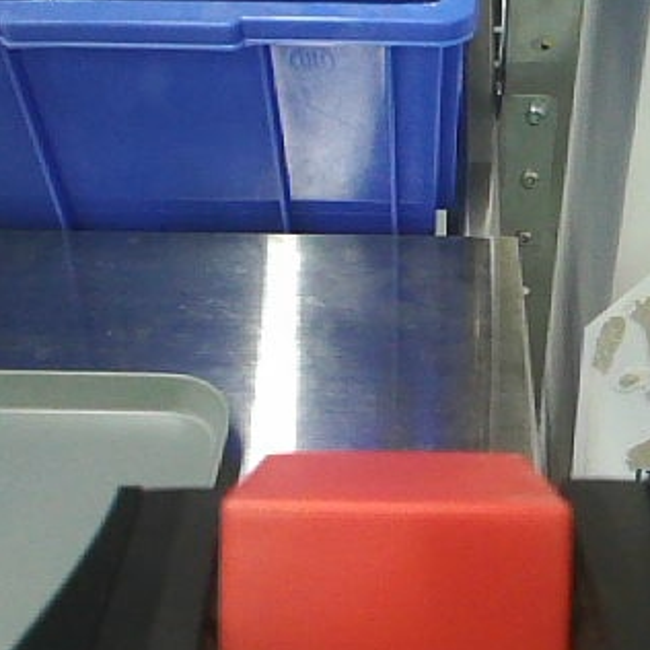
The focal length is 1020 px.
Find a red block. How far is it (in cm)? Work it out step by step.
Location: (395, 591)
Edges: (221, 627), (570, 627)
Apparent size = 570 - 221 = 349 px
Real size ≈ 3.2 cm
Distance from the camera = focal length * real size / apparent size = 1020 * 3.2 / 349 = 9.4 cm
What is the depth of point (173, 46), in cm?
50.7
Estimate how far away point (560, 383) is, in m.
0.99
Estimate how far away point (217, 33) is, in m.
0.50
